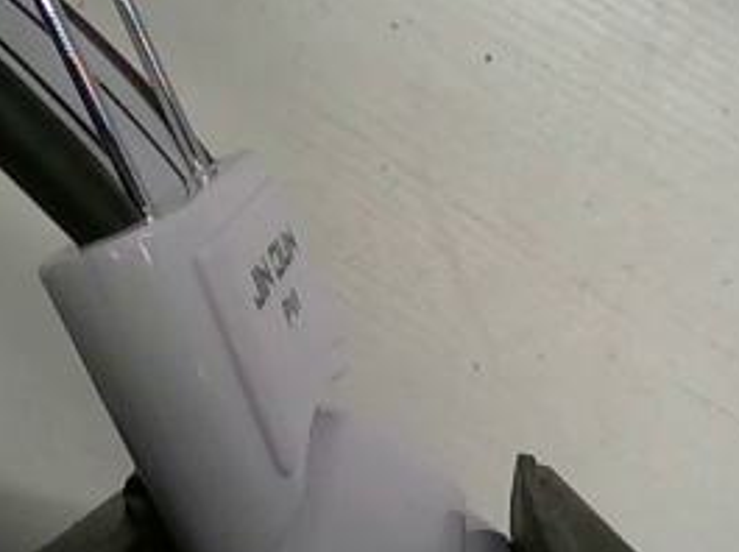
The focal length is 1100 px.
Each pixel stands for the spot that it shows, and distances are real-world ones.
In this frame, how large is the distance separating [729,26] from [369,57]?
0.306ft

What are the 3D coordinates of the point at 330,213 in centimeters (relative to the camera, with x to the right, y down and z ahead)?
(-0.9, -1.5, 27.2)

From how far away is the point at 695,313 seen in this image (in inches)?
10.87

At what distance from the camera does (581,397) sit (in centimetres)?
27.2

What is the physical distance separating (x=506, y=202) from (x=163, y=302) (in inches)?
7.24

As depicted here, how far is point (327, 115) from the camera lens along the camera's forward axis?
0.274 m

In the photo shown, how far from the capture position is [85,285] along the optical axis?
100 mm

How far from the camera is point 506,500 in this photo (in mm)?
268

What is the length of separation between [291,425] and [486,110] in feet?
0.592

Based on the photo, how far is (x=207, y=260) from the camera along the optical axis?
0.339 ft

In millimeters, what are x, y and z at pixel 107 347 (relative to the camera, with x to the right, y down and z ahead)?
(-24, 7, 101)

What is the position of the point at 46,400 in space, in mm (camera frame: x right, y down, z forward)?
(-77, 30, 262)

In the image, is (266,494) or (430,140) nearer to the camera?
(266,494)

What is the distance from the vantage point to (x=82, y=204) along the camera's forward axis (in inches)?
4.00

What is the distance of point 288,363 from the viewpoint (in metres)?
0.113

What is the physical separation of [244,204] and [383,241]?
0.157m

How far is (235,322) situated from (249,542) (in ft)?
0.071

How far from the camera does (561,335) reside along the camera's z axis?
0.896 ft

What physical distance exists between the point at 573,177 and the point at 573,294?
2.9cm

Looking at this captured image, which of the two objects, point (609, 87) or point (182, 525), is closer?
point (182, 525)
